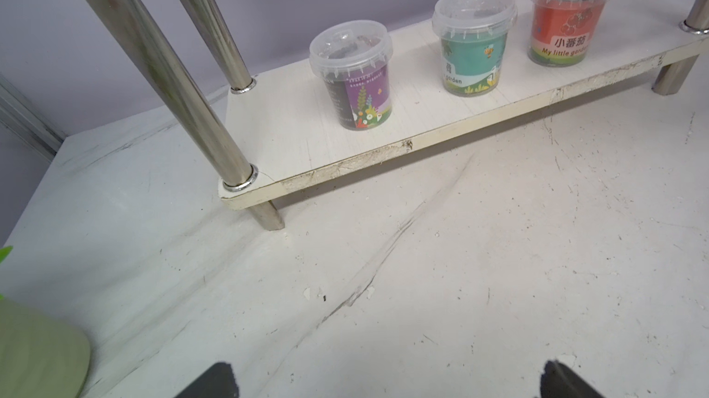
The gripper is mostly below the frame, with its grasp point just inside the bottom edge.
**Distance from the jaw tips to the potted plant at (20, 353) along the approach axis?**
8.2 centimeters.

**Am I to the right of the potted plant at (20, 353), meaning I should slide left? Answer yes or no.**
Yes.

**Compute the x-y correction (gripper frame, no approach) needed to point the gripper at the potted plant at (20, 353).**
24.9 centimeters left, then 9.1 centimeters down.

